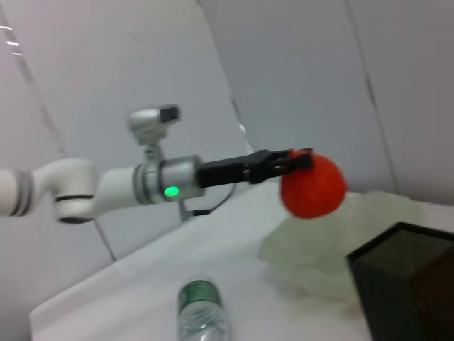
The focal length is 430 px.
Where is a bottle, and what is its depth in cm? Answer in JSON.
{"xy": [203, 320], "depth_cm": 51.1}
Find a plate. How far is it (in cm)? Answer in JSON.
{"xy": [333, 242], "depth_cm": 63.5}
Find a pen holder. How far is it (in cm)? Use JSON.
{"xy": [404, 278], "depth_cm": 33.4}
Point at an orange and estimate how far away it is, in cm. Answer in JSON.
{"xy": [313, 187], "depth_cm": 50.3}
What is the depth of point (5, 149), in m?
0.827
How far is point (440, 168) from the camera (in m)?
0.642
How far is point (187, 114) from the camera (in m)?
1.007
